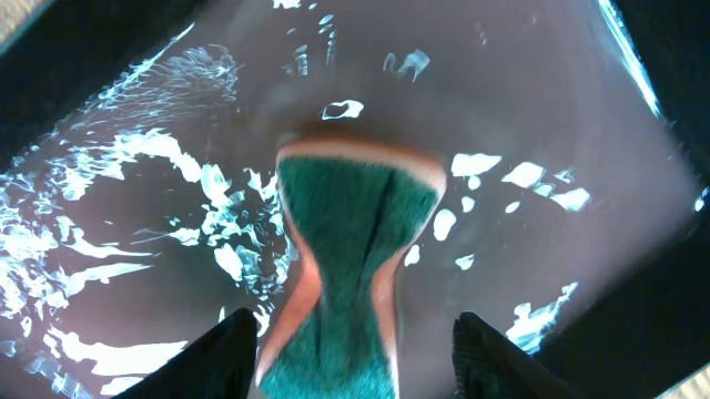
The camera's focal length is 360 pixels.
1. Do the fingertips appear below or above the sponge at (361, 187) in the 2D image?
Below.
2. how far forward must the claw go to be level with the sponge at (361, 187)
Roughly 1.8 cm.
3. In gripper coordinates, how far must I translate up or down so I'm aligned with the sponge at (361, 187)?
Up by 3.3 cm.
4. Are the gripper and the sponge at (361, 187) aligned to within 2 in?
yes
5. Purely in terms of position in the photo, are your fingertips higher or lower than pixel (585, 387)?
Higher.
